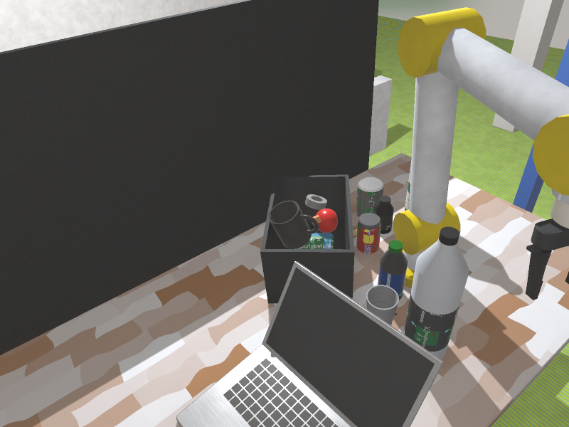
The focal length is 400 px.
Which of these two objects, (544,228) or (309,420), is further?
(309,420)

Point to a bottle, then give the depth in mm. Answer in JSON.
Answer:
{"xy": [437, 293], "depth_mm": 694}

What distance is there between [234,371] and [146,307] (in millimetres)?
302

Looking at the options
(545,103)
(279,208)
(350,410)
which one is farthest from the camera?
(279,208)

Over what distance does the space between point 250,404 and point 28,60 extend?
81.9 centimetres

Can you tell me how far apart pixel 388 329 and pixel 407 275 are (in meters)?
0.303

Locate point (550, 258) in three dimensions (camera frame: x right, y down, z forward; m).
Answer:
(0.671, 0.114, 1.016)

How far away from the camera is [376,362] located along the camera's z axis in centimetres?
69.5

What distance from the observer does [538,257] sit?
58.0 cm

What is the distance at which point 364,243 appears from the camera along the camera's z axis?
1.053 m

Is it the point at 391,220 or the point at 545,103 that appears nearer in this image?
the point at 545,103

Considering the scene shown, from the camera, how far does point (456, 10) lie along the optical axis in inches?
27.67

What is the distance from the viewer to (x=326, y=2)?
1.186 m

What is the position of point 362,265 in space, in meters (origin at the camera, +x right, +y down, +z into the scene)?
(0.202, 0.135, 1.045)

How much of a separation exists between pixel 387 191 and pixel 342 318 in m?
0.650

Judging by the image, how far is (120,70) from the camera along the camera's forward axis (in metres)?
0.940

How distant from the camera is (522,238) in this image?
1082 millimetres

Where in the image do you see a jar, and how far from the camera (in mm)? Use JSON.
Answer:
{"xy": [368, 233], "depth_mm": 1027}

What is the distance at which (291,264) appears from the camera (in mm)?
882
